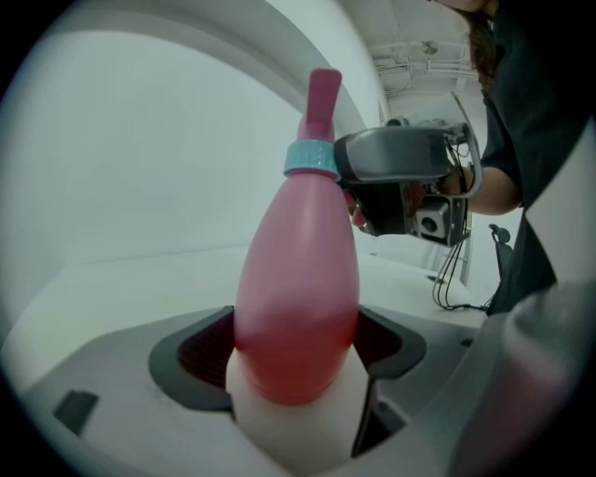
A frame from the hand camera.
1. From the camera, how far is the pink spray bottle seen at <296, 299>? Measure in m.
Roughly 0.068 m
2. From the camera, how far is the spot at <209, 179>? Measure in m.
Roughly 0.308 m
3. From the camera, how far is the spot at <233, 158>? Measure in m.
Roughly 0.340 m
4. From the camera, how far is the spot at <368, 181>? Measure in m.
Roughly 0.066 m
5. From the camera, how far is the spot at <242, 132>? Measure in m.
Roughly 0.335 m
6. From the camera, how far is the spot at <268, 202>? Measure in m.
Roughly 0.476 m
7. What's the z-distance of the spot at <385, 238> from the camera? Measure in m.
Roughly 1.441 m
